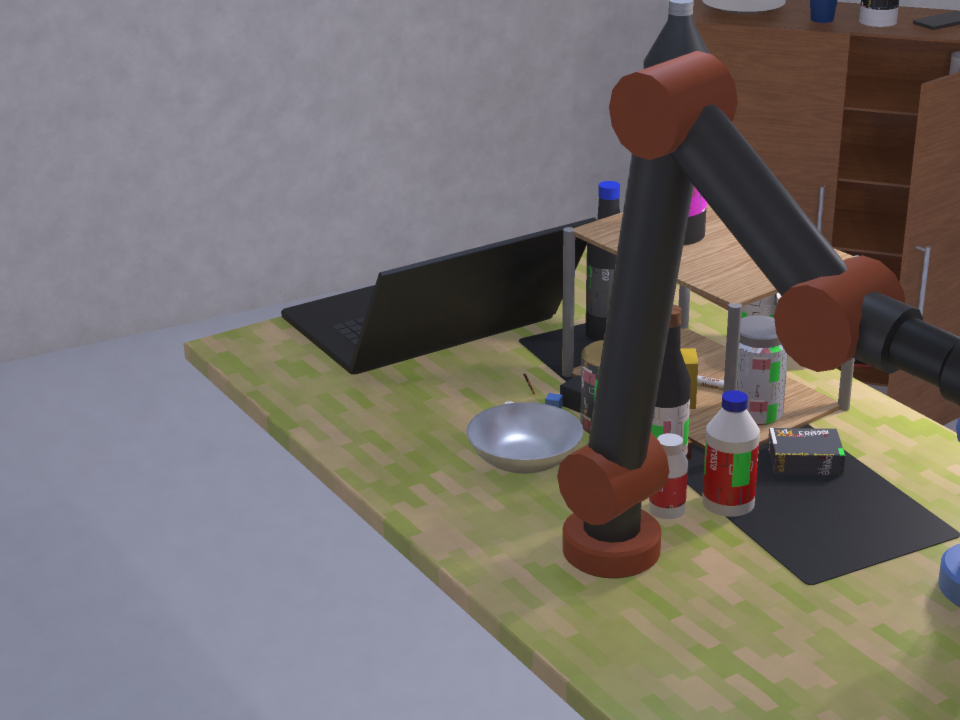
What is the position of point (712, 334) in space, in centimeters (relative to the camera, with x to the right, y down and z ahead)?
(33.8, -3.7, 242.0)

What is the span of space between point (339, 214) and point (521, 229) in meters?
0.60

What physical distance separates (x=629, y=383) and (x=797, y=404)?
519 mm

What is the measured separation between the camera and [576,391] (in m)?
2.20

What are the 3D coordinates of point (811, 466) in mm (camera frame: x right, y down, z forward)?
(410, 132, 2057)

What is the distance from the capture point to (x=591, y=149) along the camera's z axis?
16.440 feet

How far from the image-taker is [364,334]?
2.25m

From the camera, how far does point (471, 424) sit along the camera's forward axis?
210.7 cm

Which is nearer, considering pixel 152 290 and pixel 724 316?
pixel 724 316

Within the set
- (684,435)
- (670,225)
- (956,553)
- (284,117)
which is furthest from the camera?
(284,117)

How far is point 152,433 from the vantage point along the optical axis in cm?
408.1

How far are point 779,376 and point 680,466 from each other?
255 millimetres

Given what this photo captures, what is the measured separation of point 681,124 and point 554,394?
0.70m

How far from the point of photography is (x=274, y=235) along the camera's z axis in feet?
15.24

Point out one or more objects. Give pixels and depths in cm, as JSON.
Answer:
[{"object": "jar", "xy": [762, 369], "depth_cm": 211.8}, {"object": "bottle", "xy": [731, 458], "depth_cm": 194.4}]

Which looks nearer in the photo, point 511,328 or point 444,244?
point 511,328

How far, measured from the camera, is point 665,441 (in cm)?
195.2

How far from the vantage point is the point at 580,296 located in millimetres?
2543
